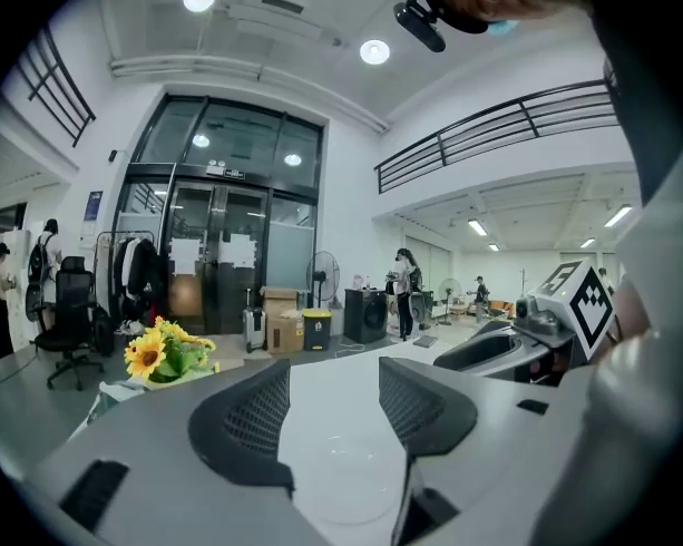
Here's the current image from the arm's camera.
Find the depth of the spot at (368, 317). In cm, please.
That's 259.1 cm.
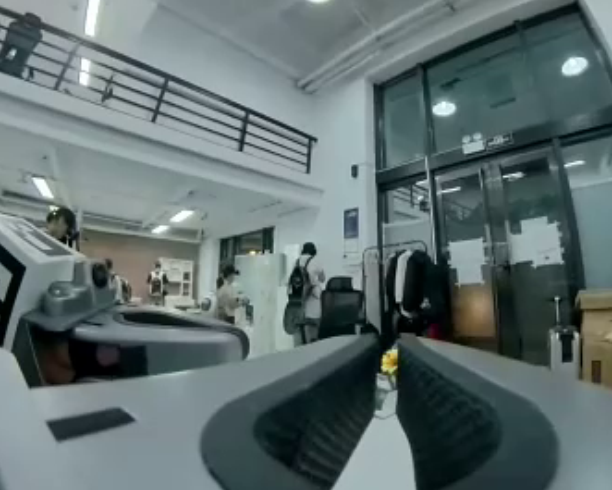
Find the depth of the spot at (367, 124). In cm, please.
That's 417.3 cm.
